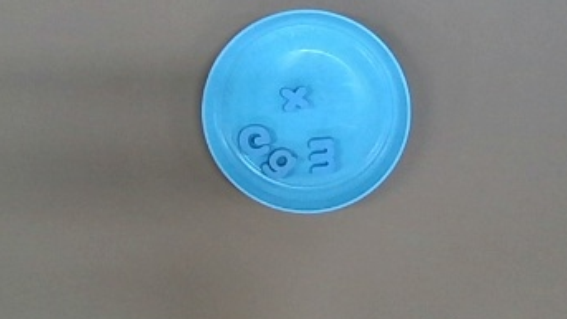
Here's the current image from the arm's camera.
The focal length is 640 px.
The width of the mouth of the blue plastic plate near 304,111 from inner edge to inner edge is 18 cm.
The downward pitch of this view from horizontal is 73°.
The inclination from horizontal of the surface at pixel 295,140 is 2°.
